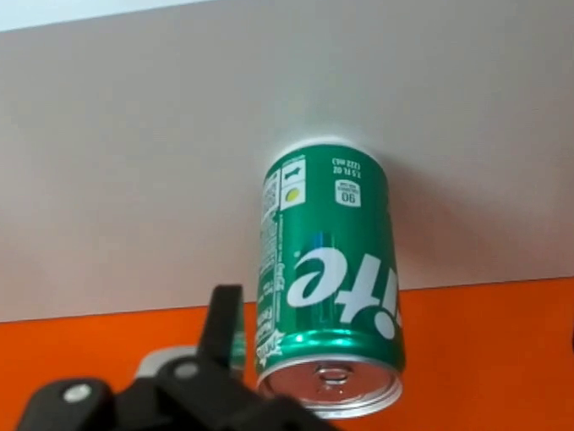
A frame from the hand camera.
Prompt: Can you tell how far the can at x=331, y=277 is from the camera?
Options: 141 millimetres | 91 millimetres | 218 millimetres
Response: 218 millimetres

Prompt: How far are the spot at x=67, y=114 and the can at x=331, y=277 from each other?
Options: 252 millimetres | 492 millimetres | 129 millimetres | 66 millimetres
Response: 129 millimetres

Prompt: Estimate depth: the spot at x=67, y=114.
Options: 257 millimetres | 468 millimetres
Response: 257 millimetres

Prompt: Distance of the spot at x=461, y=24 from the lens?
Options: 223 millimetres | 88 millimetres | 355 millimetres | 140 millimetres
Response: 223 millimetres

